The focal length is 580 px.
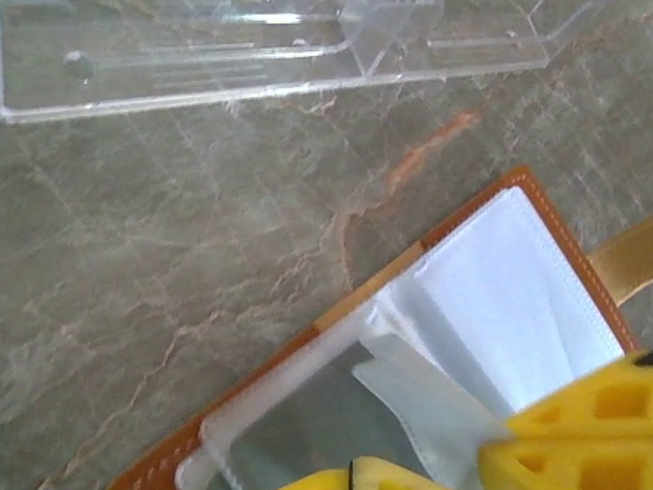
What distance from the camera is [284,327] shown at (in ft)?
0.456

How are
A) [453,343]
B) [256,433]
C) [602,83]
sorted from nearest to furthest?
1. [256,433]
2. [453,343]
3. [602,83]

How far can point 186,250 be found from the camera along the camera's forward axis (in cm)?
13.4

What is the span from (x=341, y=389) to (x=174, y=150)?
0.227 ft

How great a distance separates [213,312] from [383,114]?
0.084m

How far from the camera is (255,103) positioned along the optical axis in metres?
0.157

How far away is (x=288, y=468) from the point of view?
124 mm

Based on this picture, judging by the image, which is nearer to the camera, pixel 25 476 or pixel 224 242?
pixel 25 476

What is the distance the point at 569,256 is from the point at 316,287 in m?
0.098

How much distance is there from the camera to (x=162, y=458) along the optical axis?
11.5 centimetres

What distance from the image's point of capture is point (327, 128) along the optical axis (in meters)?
0.166

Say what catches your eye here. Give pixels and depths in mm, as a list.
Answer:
- open card holder [537,284]: 180 mm
- dark card [288,431]: 127 mm

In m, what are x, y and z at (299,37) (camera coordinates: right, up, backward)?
(-0.008, 0.060, -0.171)

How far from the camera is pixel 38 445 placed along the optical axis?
0.107 metres

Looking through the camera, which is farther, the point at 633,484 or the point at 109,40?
the point at 109,40

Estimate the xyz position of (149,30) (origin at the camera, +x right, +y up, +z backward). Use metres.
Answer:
(-0.044, 0.053, -0.148)

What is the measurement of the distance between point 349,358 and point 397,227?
45mm

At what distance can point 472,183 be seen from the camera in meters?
0.189
